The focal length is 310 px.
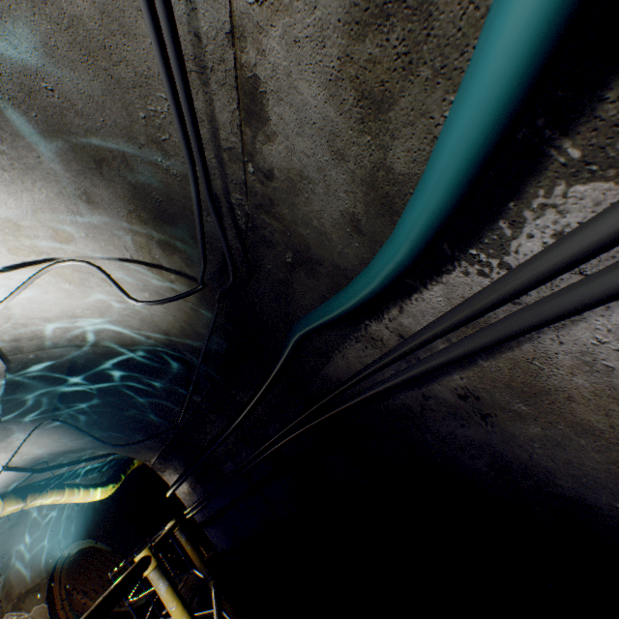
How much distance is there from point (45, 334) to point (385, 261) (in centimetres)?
413

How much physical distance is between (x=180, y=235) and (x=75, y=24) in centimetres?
121

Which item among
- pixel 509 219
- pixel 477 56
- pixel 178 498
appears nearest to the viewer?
pixel 477 56

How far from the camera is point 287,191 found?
1377mm

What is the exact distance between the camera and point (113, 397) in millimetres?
4883

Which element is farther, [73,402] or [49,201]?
[73,402]

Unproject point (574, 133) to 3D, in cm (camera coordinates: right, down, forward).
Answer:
(49, -32, 57)

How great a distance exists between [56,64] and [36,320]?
2890 mm

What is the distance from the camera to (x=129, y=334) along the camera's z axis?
381 centimetres

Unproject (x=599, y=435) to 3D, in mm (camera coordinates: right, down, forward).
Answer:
(904, 394, 966)

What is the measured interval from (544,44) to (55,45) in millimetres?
1760

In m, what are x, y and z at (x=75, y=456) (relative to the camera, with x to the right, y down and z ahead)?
(-5.48, 3.44, 7.26)

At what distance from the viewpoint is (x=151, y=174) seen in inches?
72.6

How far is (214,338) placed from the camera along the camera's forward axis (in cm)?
344

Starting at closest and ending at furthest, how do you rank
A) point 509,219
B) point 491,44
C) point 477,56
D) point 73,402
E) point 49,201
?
point 491,44 < point 477,56 < point 509,219 < point 49,201 < point 73,402

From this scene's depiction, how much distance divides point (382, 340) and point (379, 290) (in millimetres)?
592

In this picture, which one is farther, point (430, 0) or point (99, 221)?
point (99, 221)

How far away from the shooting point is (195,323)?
337 cm

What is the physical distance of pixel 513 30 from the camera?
0.41m

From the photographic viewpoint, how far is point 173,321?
3.47 metres

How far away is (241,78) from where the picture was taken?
1.07 m

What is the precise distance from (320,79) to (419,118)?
1.07ft

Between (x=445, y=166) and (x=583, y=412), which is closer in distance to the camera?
(x=445, y=166)
